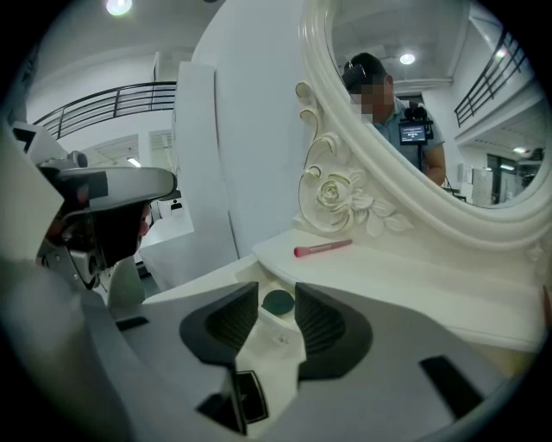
please estimate depth for the spot at pixel <282, 99>
Measure in cm. Return JSON.
=> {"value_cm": 28.6}
please estimate depth for the pink brush at pixel <323, 249>
Measure in cm. Return JSON.
=> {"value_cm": 21.7}
please estimate depth for the spot at pixel <219, 247>
Measure in cm. Return JSON.
=> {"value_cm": 84.2}
please estimate depth for the spot at pixel <171, 265>
Measure in cm. Return JSON.
=> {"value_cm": 63.9}
please estimate depth for the spot at pixel <327, 255>
Measure in cm. Return JSON.
=> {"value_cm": 20.6}
please estimate depth for the spot at pixel <213, 154>
Measure in cm. Return JSON.
=> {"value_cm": 70.9}
i need the depth for the spot at pixel <257, 135>
Measure in cm. Return JSON.
=> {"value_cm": 41.4}
